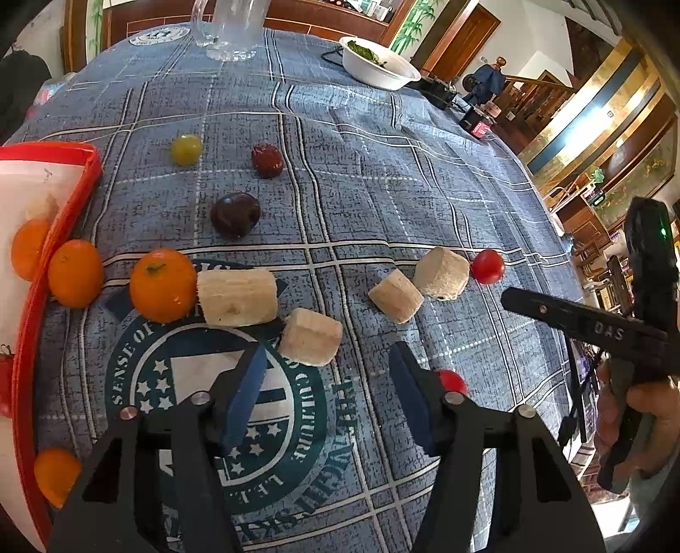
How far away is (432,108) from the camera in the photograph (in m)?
0.388

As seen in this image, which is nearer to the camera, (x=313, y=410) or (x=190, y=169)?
(x=313, y=410)

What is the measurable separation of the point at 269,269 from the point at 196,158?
103 millimetres

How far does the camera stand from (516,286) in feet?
0.769

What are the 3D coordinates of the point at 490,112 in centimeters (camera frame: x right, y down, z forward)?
(32.8, -33.4, 36.8)

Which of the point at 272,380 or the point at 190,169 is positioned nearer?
the point at 272,380

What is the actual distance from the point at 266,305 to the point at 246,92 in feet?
0.765

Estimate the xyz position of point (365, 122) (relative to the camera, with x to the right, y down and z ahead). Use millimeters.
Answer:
(46, -186, 269)

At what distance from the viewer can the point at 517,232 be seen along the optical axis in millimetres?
295

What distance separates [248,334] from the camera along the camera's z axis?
129mm

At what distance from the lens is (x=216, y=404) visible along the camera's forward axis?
71 millimetres

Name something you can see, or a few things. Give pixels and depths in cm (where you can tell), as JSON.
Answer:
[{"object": "small tomato", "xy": [452, 380], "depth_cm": 13.0}, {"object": "banana chunk", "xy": [311, 336], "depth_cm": 11.7}, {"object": "dark plum", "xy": [236, 214], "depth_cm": 13.6}, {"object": "blue plaid tablecloth", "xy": [382, 192], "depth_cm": 21.4}, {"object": "orange", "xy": [162, 283], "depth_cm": 9.8}, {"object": "red-rimmed white tray", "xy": [56, 238]}]

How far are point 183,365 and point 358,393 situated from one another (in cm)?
9.4

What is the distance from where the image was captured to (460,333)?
0.179 metres

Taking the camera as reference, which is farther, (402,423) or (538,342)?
(538,342)

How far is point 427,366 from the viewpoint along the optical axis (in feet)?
0.510

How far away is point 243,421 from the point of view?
0.078 m

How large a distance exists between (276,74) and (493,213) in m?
0.337
